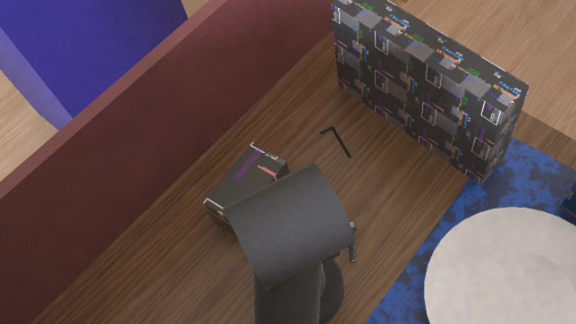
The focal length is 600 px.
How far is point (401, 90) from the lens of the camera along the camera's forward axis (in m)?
0.887

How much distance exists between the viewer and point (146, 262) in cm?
91.7

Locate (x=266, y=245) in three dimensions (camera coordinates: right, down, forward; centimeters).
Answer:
(-1.9, 7.3, 52.5)

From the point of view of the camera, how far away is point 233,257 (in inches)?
35.53

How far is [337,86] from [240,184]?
273 mm

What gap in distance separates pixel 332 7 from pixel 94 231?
47.3cm

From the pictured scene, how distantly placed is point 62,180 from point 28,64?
72.9cm

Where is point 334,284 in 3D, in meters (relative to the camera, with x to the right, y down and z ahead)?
(0.065, 0.168, 0.825)

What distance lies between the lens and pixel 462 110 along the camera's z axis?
0.801m

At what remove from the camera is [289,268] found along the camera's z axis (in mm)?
539

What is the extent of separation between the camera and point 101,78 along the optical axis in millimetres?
1562

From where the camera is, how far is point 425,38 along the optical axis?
813 millimetres

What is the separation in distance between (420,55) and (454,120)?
10.6 centimetres

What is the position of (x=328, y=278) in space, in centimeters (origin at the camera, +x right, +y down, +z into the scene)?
(5.7, 16.2, 83.0)

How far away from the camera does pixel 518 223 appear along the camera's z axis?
85.0 centimetres

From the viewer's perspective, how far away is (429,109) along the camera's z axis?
2.832 feet
